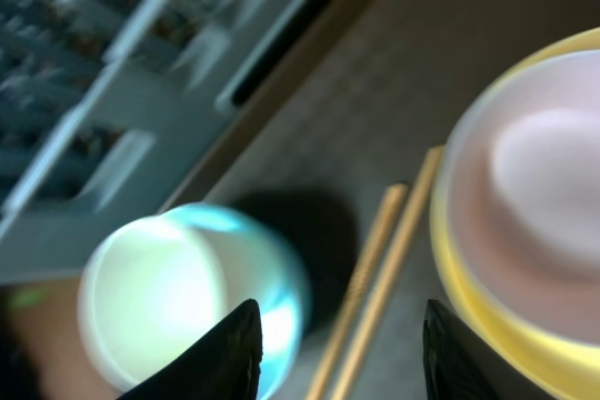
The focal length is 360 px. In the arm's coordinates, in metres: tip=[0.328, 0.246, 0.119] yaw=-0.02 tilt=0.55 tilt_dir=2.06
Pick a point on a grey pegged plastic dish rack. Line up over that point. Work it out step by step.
Grey pegged plastic dish rack: pixel (149, 92)
Where the gripper would land: (399, 266)
Gap right in the image ≈ -0.117 m
Gap up in the image ≈ 0.093 m
Image right, in the arm's axes = (cos(yaw), sin(yaw)) = (cos(-0.02), sin(-0.02)) = (1.000, -0.020)
Image up, in the arm's axes = (-sin(yaw), cos(yaw)) = (0.020, 1.000)
Move = gap right × image right + gap up × image up = -0.117 × (1.000, -0.020) + 0.093 × (0.020, 1.000) = (-0.115, 0.095) m
New position = tip + move = (0.328, 0.246) + (-0.115, 0.095) = (0.213, 0.341) m
Distance to move = √((-0.115)² + 0.095²) = 0.149 m
Lined up already (within 0.02 m)? 0.149 ≥ 0.02, so no
